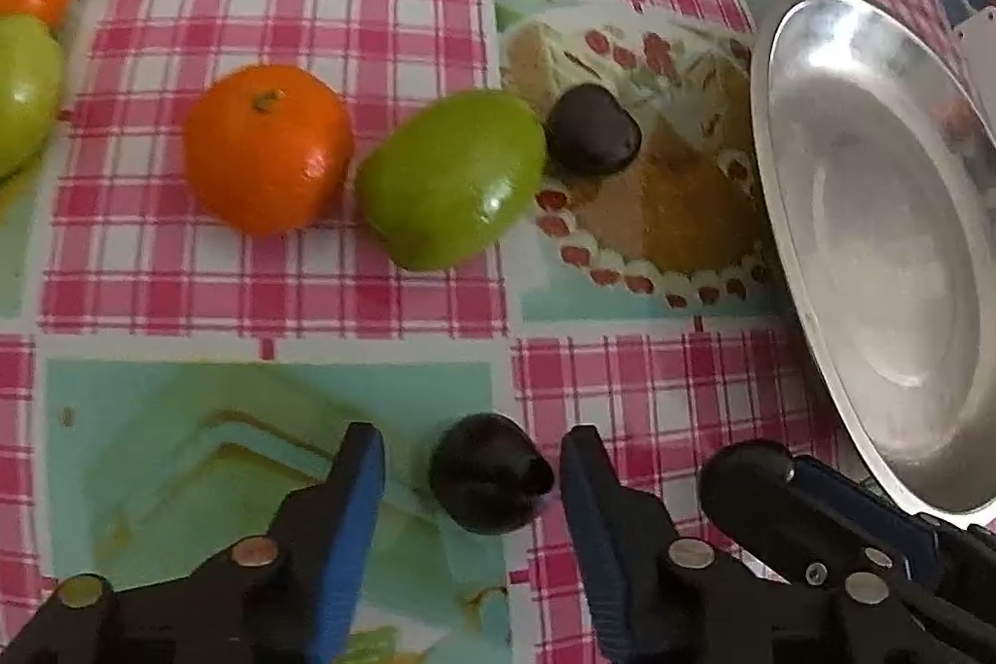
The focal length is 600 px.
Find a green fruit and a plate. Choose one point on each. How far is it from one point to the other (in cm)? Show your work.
Green fruit: pixel (447, 183), depth ≈ 12.8 cm
Plate: pixel (896, 209), depth ≈ 22.3 cm
Gap in the image plane ≈ 20.3 cm
Depth gap = 22.3 - 12.8 = 9.5 cm
Straight-line distance = √(gap in the image plane² + depth gap²) = √(20.3² + 9.5²) = 22.4 cm
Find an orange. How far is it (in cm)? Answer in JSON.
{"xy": [269, 139], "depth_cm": 11.7}
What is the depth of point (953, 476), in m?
0.18
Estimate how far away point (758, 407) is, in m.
0.17
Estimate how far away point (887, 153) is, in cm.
23.1
